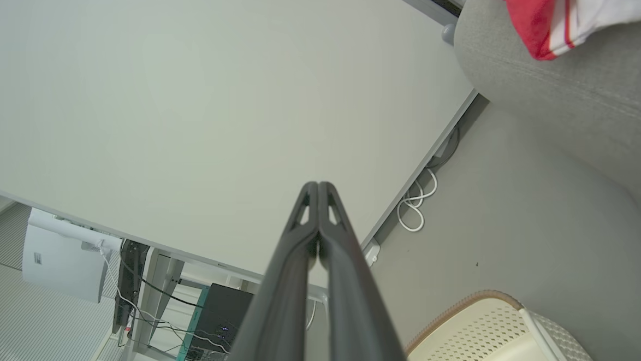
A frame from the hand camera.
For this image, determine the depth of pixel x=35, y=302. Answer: 82.7 inches, roughly.
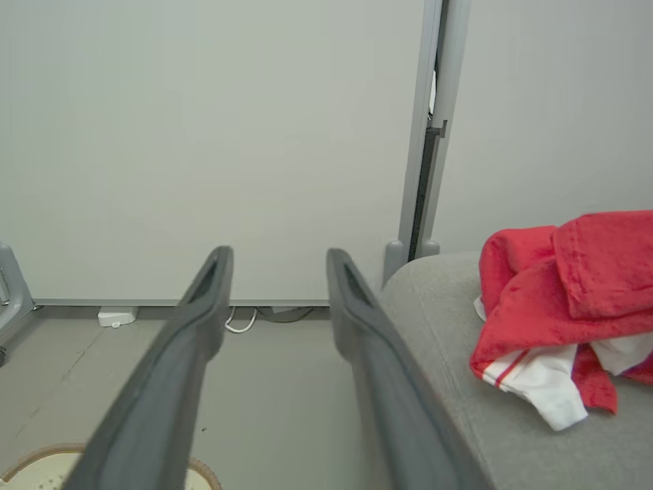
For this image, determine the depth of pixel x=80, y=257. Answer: 30.0 inches, roughly.
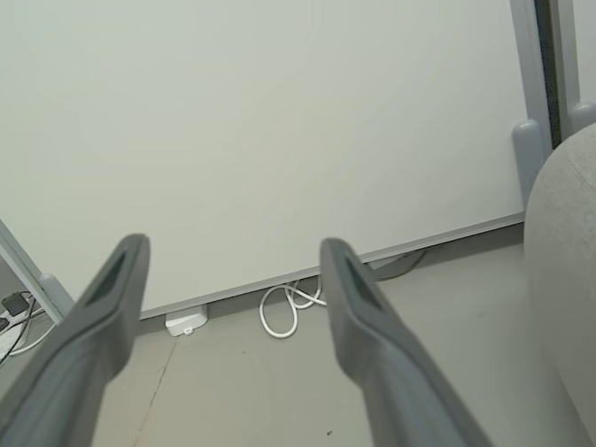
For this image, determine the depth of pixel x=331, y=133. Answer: 28.3 inches, roughly.
